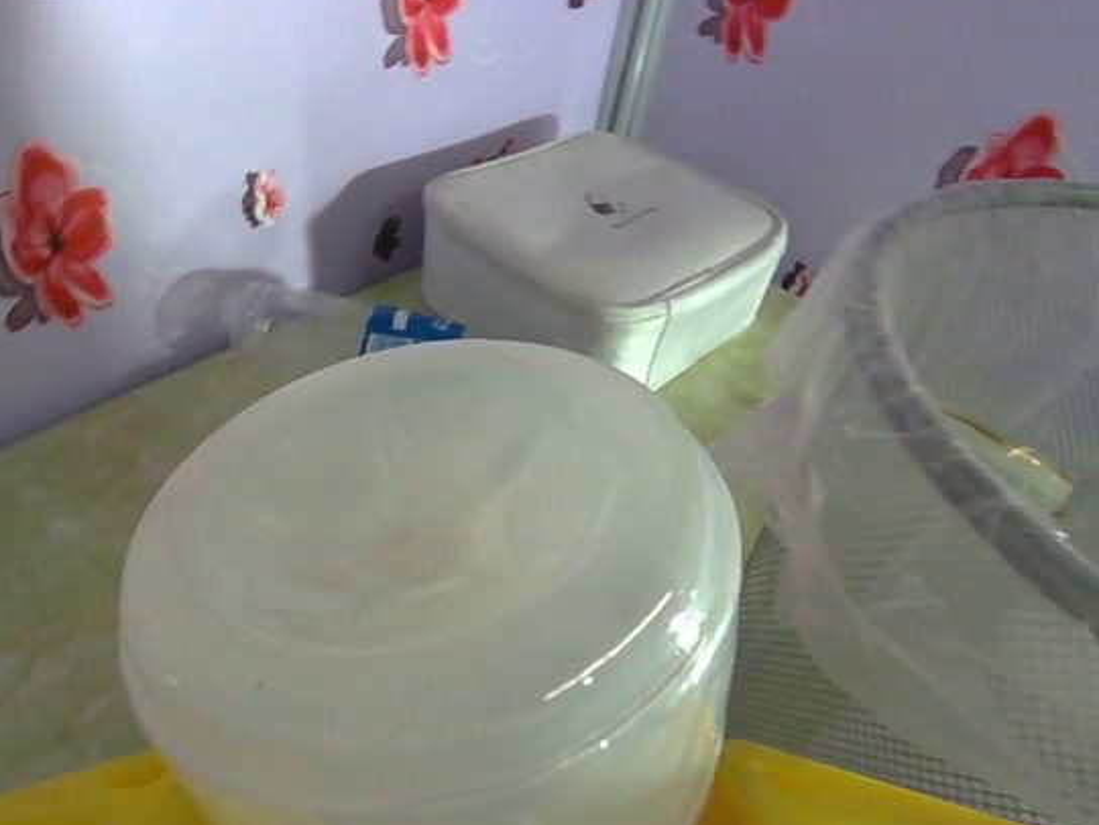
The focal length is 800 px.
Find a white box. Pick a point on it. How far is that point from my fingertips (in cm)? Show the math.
Where the fingertips would meet: at (463, 728), depth ≈ 9.5 cm
White box: at (597, 245), depth ≈ 60.3 cm
Ahead = object depth − fingertip depth = 60.3 − 9.5 = 50.8 cm
Right of the fingertips ≈ 10.7 cm
Down from the fingertips ≈ -20.5 cm
Distance = √(ahead² + right² + down²) = √(50.8² + 10.7² + (-20.5)²) = 55.8 cm
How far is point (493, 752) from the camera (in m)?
0.051
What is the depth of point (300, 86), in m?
0.567
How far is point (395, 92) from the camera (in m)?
0.634
